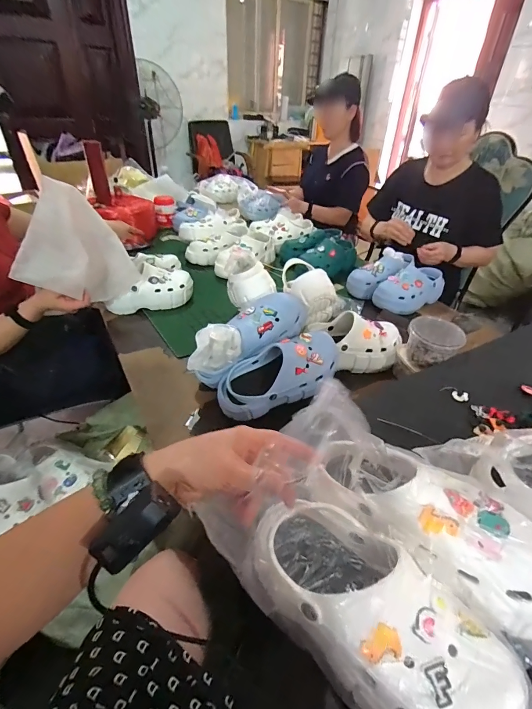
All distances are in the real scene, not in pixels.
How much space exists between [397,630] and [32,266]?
0.907 metres

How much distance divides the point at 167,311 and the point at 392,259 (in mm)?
709

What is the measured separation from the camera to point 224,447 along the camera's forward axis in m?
0.318

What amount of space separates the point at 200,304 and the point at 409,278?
0.634m

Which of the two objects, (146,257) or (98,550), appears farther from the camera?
(146,257)

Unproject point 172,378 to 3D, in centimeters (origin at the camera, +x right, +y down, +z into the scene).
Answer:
(-23.6, 6.0, 88.0)

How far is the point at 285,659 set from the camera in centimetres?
45.8

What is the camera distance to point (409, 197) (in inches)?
51.53

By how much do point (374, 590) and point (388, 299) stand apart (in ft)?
2.906

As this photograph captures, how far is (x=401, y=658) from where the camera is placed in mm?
272

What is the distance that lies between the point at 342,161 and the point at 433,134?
2.029 feet

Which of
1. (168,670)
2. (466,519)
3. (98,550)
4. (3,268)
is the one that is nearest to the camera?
(98,550)

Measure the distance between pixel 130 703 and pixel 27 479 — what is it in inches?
17.07

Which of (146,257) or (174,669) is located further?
(146,257)

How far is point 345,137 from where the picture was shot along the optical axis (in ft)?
5.327

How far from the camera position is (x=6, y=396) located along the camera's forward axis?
932 mm

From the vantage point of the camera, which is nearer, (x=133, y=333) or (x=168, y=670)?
(x=168, y=670)

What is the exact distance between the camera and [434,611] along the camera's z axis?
0.937 ft

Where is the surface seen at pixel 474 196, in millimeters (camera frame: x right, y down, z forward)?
(697, -527, 1166)

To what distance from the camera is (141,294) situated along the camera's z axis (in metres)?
0.949

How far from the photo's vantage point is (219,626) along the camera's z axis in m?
0.477

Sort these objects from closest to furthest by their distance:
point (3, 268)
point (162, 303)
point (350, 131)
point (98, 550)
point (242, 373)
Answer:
1. point (98, 550)
2. point (242, 373)
3. point (3, 268)
4. point (162, 303)
5. point (350, 131)

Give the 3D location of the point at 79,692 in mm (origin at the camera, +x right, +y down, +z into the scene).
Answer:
(-217, 394, 405)
